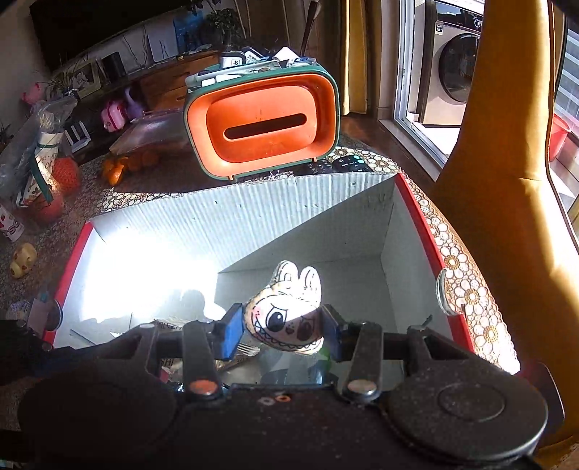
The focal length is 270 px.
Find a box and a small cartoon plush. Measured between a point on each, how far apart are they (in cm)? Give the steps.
Box: at (190, 255), depth ≈ 25.2 cm
Small cartoon plush: at (282, 317), depth ≈ 12.8 cm
Gap across the image ≈ 9.4 cm
Depth gap = 25.2 − 12.8 = 12.4 cm
Straight-line distance = √(gap across the image² + depth gap²) = √(9.4² + 12.4²) = 15.6 cm
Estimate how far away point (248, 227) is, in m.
0.227
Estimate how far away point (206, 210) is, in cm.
21.0
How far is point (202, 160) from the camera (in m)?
0.321
